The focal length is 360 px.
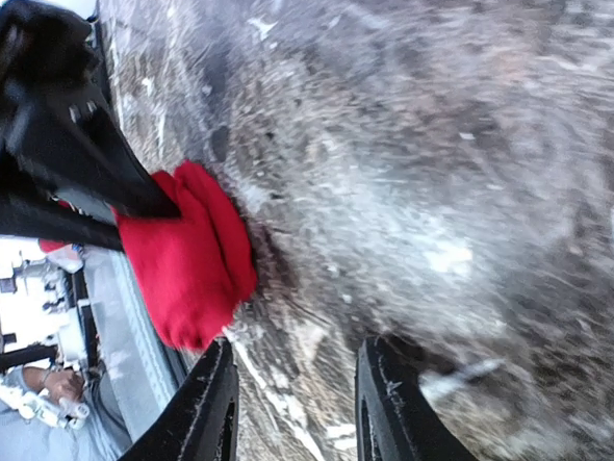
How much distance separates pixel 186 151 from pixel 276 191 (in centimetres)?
7.8

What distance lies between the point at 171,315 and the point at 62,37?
0.363ft

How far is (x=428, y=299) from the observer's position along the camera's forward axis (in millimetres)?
77

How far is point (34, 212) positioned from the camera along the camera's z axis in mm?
100

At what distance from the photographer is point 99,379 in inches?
30.80

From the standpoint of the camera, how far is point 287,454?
0.13 metres

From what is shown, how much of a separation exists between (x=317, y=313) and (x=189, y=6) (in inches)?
6.54

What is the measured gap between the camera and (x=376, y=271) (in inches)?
3.47

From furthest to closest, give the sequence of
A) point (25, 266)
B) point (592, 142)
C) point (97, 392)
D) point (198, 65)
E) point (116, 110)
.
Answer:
1. point (25, 266)
2. point (97, 392)
3. point (116, 110)
4. point (198, 65)
5. point (592, 142)

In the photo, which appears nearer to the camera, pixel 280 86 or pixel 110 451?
pixel 280 86

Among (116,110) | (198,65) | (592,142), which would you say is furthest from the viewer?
(116,110)

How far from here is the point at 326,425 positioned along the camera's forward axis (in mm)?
110

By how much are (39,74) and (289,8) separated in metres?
0.09

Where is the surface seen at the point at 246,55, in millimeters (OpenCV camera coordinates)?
(-22, -65, 121)

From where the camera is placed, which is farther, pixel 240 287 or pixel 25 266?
pixel 25 266

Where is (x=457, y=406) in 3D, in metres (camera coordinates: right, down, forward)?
(0.036, 0.041, 0.072)

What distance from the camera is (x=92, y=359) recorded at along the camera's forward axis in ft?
2.59

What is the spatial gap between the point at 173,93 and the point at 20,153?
0.354 feet

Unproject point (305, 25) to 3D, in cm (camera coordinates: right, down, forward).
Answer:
(0.0, -6.2, 9.6)

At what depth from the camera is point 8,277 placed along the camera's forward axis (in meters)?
2.62

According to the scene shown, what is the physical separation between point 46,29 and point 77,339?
97.2 centimetres

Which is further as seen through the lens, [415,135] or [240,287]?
[240,287]

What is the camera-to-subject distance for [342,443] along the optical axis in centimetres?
10.4
